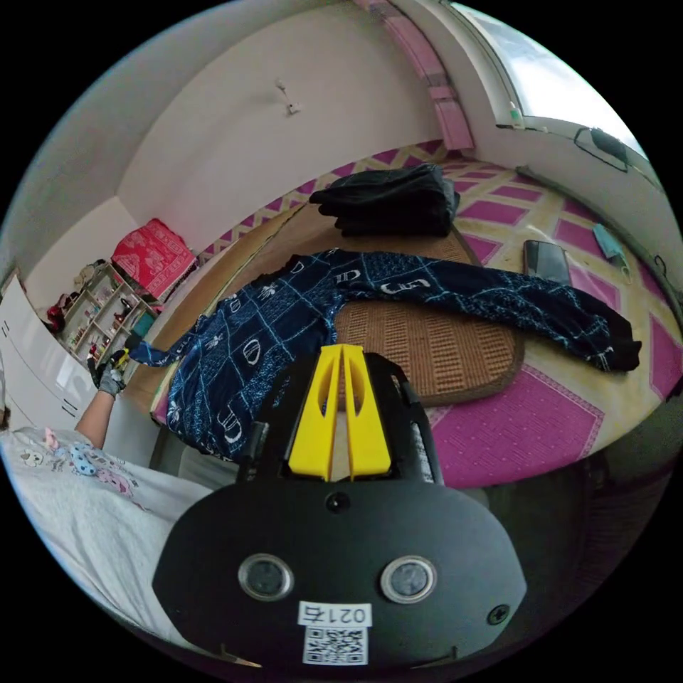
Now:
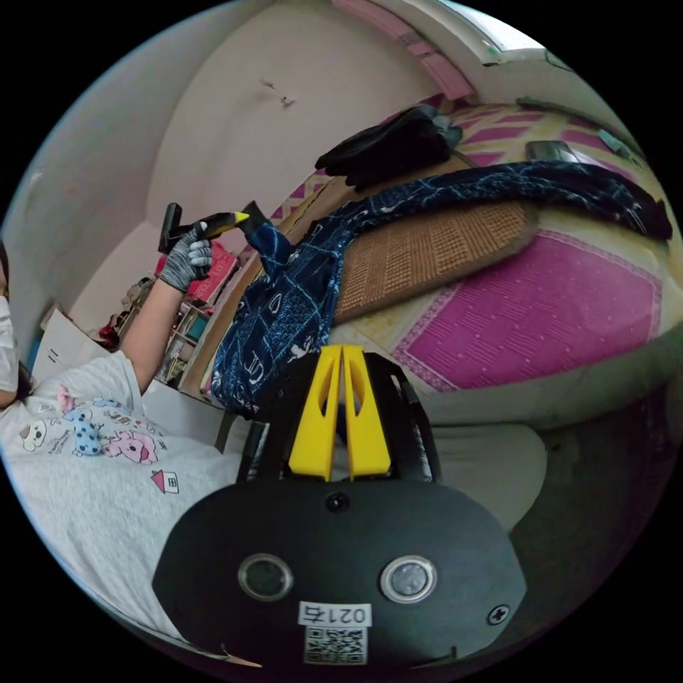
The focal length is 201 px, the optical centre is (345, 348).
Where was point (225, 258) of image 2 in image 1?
[184, 255]
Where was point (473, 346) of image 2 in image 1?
[455, 460]
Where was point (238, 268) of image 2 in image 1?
[196, 268]
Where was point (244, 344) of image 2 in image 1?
[209, 384]
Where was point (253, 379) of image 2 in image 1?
[230, 437]
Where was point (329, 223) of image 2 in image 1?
[312, 264]
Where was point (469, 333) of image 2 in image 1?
[454, 449]
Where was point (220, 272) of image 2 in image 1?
[176, 269]
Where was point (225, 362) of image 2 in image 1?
[185, 395]
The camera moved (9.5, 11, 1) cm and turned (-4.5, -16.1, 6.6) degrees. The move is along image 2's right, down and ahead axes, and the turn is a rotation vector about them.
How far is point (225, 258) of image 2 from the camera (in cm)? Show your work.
Match in image 1: (184, 255)
Lens distortion: too large to triangulate
Depth by eye ≈ 275.7 cm
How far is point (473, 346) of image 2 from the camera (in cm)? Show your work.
Match in image 1: (455, 460)
Lens distortion: too large to triangulate
Depth by eye ≈ 16.3 cm
